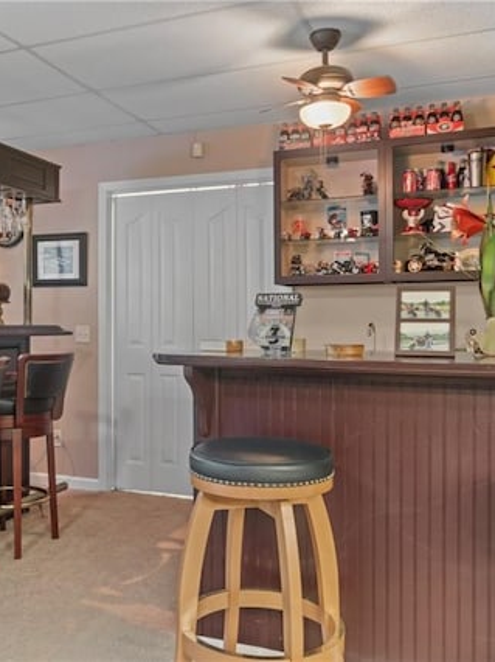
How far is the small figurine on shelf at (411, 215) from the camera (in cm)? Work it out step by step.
Endpoints: (394, 202), (432, 202)
Physical size ~ 21.6 cm
Size in the image = 432 - 394 = 38 px
Focal length ~ 640 px
Distance from the camera = focal length * physical size / size in the image = 640 * 21.6 / 38 = 363.8 cm
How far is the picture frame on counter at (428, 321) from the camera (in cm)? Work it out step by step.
Endpoints: (424, 287), (424, 356)
Physical size ~ 23.2 cm
Size in the image = 356 - 287 = 69 px
Distance from the camera = focal length * physical size / size in the image = 640 * 23.2 / 69 = 215.2 cm
